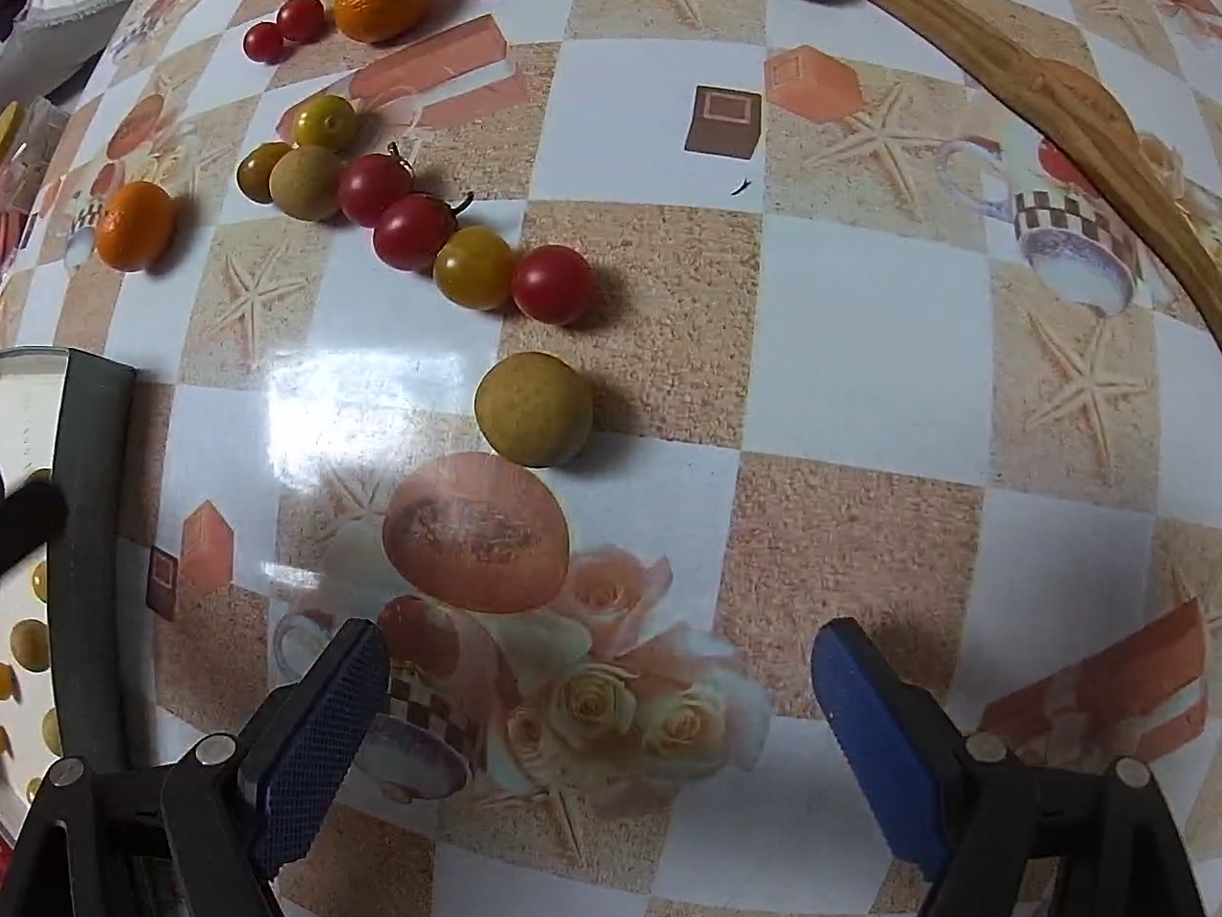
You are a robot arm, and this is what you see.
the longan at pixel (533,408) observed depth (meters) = 0.129
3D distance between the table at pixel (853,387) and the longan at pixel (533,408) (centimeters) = 7.8
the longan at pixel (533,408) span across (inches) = 1.1
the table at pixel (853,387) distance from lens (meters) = 0.137
